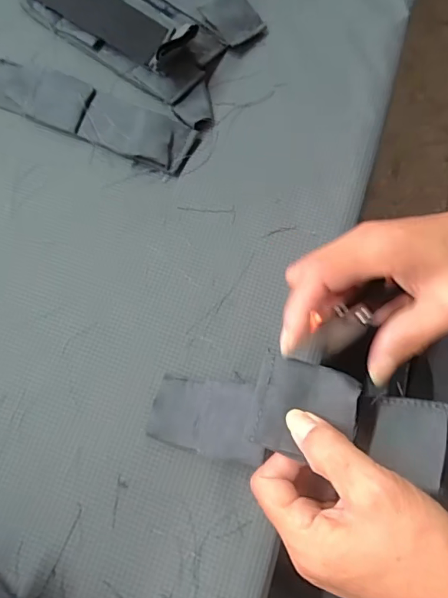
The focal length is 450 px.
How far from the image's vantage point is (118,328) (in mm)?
344

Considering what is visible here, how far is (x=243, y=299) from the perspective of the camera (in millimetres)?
345

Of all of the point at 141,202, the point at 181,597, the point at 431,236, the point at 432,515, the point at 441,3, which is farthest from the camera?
the point at 441,3

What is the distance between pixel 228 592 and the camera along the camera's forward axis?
0.953ft

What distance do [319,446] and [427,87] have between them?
1489 millimetres

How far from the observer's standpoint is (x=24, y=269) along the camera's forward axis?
356 millimetres

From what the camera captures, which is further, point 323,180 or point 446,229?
point 323,180

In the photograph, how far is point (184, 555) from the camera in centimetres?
29.8

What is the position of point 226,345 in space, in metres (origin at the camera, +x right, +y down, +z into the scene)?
(0.002, 0.034, 0.334)

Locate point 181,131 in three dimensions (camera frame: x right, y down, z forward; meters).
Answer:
(-0.036, -0.144, 0.384)

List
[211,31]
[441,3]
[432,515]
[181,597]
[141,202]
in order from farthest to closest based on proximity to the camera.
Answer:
1. [441,3]
2. [211,31]
3. [141,202]
4. [181,597]
5. [432,515]

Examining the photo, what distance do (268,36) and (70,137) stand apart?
8.37 inches

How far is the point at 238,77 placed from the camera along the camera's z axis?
15.89 inches

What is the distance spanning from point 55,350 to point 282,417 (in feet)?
0.62

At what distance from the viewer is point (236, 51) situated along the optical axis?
1.355 ft

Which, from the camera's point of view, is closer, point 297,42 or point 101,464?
point 101,464

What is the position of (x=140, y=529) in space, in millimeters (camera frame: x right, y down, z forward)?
(-54, 148, 301)

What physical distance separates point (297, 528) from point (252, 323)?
0.517ft

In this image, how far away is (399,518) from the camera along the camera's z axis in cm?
18.5

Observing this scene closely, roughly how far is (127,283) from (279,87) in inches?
8.92

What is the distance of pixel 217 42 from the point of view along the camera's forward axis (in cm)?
41.2

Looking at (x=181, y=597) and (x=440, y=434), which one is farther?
(x=181, y=597)

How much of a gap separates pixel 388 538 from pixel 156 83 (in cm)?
38.3
